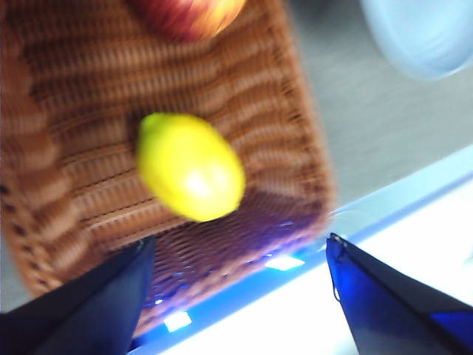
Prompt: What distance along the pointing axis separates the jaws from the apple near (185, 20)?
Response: In the pointing direction, the distance still to close between the jaws and the apple near (185, 20) is 10.5 centimetres.

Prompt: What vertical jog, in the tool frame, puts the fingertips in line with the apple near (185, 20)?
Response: For the arm to point straight at the apple near (185, 20), its up/down shift in the gripper's own frame is 8.9 centimetres up.

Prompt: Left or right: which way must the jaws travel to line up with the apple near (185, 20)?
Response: For alignment with the apple near (185, 20), the direction of travel is left.

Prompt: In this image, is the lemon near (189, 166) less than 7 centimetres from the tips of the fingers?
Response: No.

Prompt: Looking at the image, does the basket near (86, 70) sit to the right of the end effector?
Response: No.

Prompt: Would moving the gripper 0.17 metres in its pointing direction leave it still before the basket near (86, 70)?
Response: No.

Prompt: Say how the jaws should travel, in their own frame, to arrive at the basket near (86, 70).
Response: The TCP reaches the basket near (86, 70) after a tool-frame translation of 10.2 centimetres to the left, 6.0 centimetres up and 11.8 centimetres forward.

